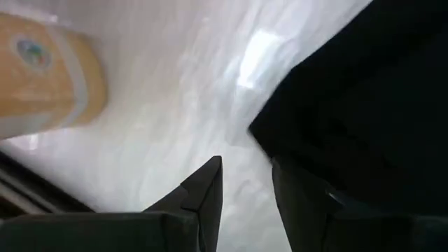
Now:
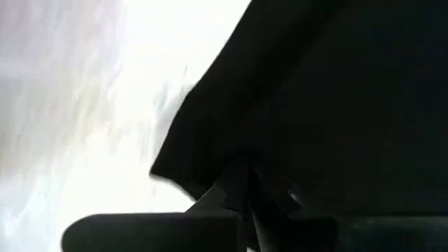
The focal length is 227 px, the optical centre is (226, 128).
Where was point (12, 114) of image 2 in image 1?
[131, 67]
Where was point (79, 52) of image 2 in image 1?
[193, 23]
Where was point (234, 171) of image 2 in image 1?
on the gripper
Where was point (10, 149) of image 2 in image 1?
[123, 94]
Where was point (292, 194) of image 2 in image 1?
on the gripper
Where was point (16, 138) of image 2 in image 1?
[129, 86]
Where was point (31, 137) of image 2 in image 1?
[139, 87]
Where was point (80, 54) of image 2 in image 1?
[194, 24]
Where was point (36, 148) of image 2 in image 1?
[141, 96]
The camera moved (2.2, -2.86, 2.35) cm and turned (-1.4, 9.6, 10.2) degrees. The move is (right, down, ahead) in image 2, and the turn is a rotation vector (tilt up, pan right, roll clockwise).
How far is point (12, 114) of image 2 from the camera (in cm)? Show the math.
Same point in image 1: (131, 67)
Lens distortion: small
Corrected for the turn = (131, 67) rotated by (1.4, -9.6, -10.2) degrees = (71, 78)
Disparity in x = 71 - 12 = 59 px
Pixels from centre = 71 - 226 = -155 px
Depth = (focal length × move right - pixels from centre × move ahead) / disparity = (227 × 2.2 - (-155) × 2.35) / 59 = (499.4 - (-364.25)) / 59 = 863.65 / 59 = 14.6 cm
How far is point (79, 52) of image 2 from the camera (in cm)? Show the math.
Same point in image 1: (193, 23)
Lens distortion: small
Corrected for the turn = (193, 23) rotated by (1.4, -9.6, -10.2) degrees = (132, 23)
Disparity in x = 132 - 79 = 53 px
Pixels from centre = 132 - 226 = -94 px
Depth = (focal length × move right - pixels from centre × move ahead) / disparity = (227 × 2.2 - (-94) × 2.35) / 53 = (499.4 - (-220.9)) / 53 = 720.3 / 53 = 13.6 cm
